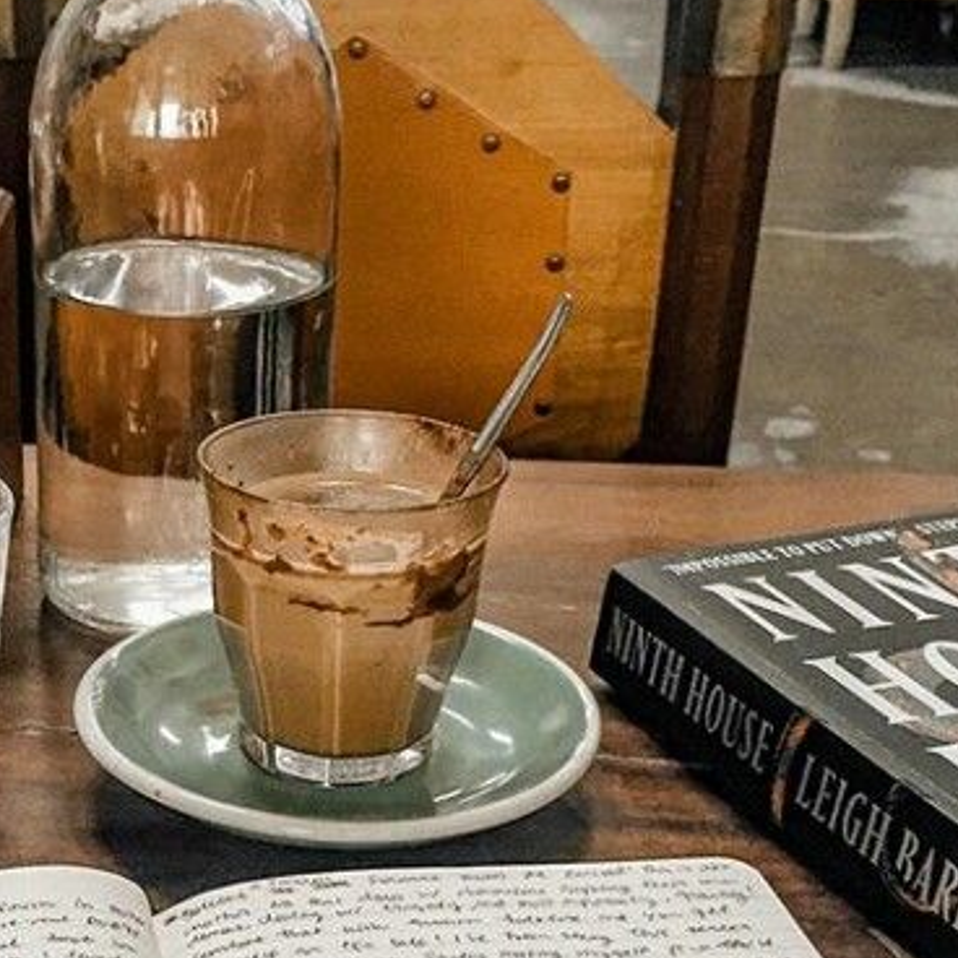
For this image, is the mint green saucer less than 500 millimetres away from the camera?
Nope.

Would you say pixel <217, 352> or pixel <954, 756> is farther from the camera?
pixel <217, 352>

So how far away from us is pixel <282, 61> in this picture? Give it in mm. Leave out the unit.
828

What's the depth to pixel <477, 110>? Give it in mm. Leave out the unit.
1088

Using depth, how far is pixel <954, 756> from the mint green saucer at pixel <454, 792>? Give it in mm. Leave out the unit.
113

